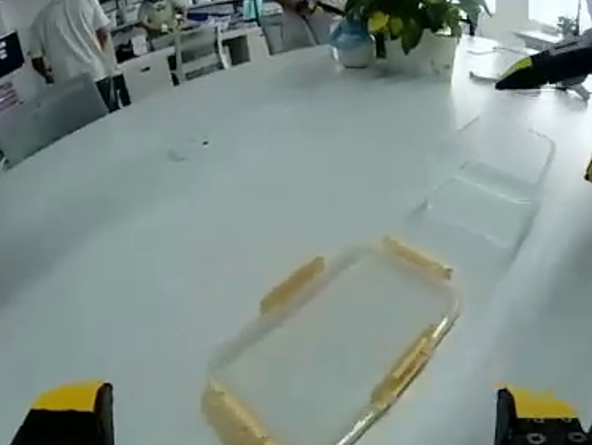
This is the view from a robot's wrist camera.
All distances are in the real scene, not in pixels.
Any idea how far the spot at column 513, row 11 is from the spot at column 70, row 186?

About 5669 mm.

am i right that the spot at column 561, row 78 is further from camera than the spot at column 70, row 186
Write 1 for yes and 0 for no.

0

Camera-to-spot at column 513, row 11 range?

Its depth is about 3504 mm.

